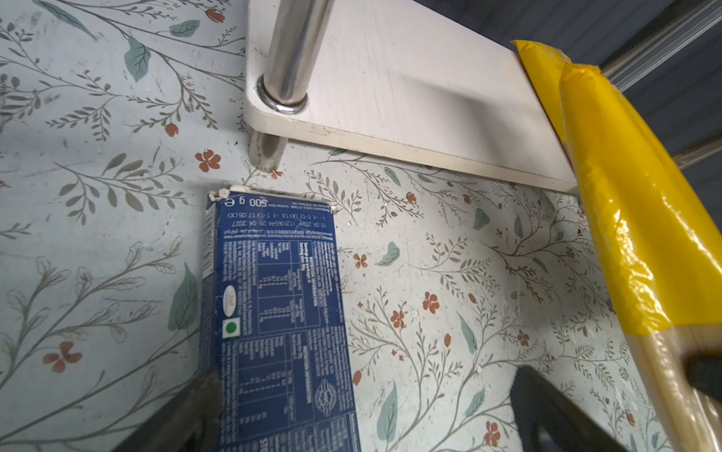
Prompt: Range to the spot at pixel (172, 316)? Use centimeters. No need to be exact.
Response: From the viewpoint of this photo, the spot at pixel (172, 316) is 17 cm away.

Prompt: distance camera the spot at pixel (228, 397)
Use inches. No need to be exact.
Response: Relative to the camera, the spot at pixel (228, 397) sits at a depth of 5 in.

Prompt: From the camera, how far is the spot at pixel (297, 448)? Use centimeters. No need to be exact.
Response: The distance between the lens and the spot at pixel (297, 448) is 14 cm.

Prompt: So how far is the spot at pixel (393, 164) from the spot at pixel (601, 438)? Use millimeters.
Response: As the crow flies, the spot at pixel (393, 164) to the spot at pixel (601, 438) is 248 mm.

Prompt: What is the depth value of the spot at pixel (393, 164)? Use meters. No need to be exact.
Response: The distance between the lens and the spot at pixel (393, 164) is 0.29 m.

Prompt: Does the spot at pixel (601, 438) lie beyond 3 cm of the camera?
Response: yes

